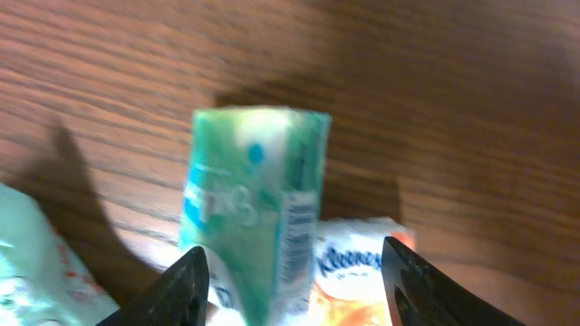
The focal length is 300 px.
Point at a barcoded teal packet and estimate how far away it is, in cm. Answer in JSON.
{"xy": [256, 162], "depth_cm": 9.4}
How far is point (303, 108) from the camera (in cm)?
14.1
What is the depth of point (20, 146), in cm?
12.8
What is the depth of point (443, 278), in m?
0.067
